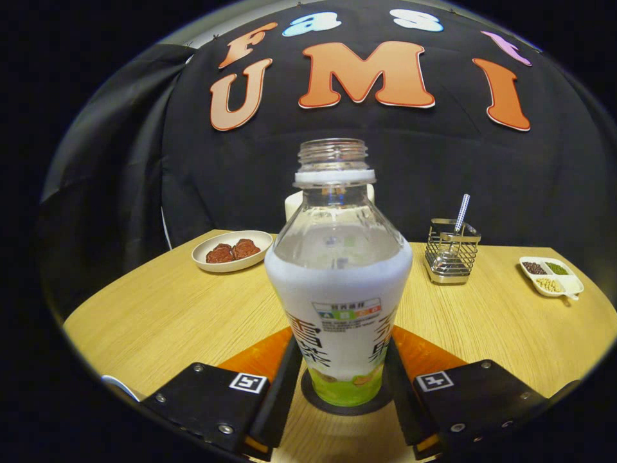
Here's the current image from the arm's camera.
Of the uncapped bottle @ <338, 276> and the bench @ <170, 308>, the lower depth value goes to the uncapped bottle.
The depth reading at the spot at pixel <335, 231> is 7.1 centimeters.
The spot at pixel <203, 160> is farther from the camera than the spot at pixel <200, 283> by 32.9 centimeters.
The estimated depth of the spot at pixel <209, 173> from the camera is 66.7 centimeters.
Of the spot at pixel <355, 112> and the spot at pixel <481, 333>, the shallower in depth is the spot at pixel <481, 333>.
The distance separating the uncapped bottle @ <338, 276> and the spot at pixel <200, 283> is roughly 35.2 centimeters.
